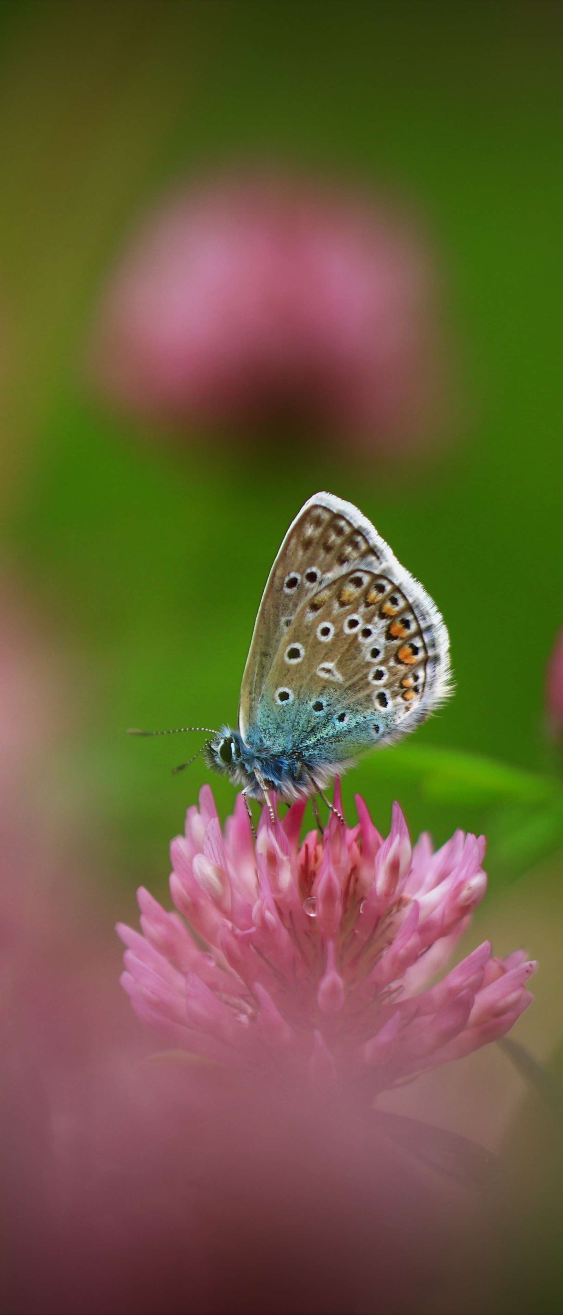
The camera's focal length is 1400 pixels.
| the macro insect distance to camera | 7.8 cm |
